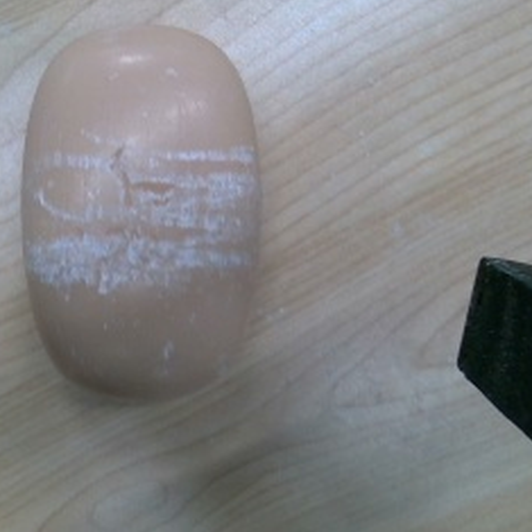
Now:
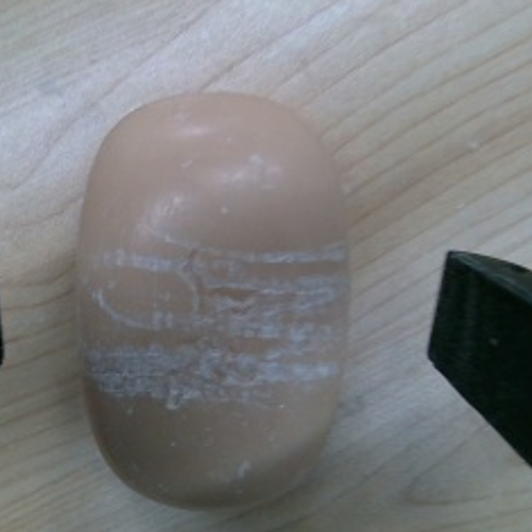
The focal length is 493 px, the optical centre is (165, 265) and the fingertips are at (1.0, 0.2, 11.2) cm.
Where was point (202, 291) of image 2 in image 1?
[128, 185]
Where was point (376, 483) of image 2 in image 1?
[300, 388]
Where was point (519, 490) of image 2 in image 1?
[427, 390]
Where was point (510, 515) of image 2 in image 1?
[420, 414]
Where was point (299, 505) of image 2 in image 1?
[232, 411]
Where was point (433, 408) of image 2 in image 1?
[350, 315]
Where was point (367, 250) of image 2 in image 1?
[284, 172]
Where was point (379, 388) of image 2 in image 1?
[300, 298]
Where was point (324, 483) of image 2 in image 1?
[253, 391]
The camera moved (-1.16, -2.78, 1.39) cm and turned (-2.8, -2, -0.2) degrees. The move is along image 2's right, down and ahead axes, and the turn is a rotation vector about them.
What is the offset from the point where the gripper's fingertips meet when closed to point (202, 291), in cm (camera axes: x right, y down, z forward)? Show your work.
In image 1: (128, 185)
Lens distortion: small
Without the rotation = (128, 185) rotated by (2.8, 2, 0.2) degrees = (145, 160)
Parallax in y = 160 - 291 = -131 px
Pixels from centre = 160 - 265 = -105 px
Depth = (focal length * move down - pixels from centre * move ahead) / parallax = (493 * (-2.78) - (-105) * 1.39) / (-131) = (-1370.54 - (-145.95)) / (-131) = -1224.59 / (-131) = 9.3 cm
Right of the camera = (x - centre x) * depth / focal length = (202 - 165) * 9.3 / 493 = 0.7 cm
Down from the camera = (y - centre y) * depth / focal length = (291 - 265) * 9.3 / 493 = 0.5 cm
From the fingertips = (right, down, depth) - fingertips = (0.7, 0.5, 9.3) - (1.0, 0.2, 11.2) = (-0.3, 0.3, -1.9) cm
Would the fingertips close on that exact spot? yes
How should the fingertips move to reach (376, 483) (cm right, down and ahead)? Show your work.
In image 1: (300, 388)
Lens distortion: small
Without the rotation = (300, 388) rotated by (2.8, 2, 0.2) degrees = (317, 364)
Parallax in y = 364 - 483 = -119 px
Pixels from centre = 364 - 265 = 99 px
Depth = (focal length * move down - pixels from centre * move ahead) / parallax = (493 * (-2.78) - 99 * 1.39) / (-119) = (-1370.54 - 137.61) / (-119) = -1508.15 / (-119) = 12.7 cm
Right of the camera = (x - centre x) * depth / focal length = (376 - 165) * 12.7 / 493 = 5.4 cm
Down from the camera = (y - centre y) * depth / focal length = (483 - 265) * 12.7 / 493 = 5.6 cm
From the fingertips = (right, down, depth) - fingertips = (5.4, 5.6, 12.7) - (1.0, 0.2, 11.2) = (4.4, 5.4, 1.5) cm
Would the fingertips close on that exact spot? no
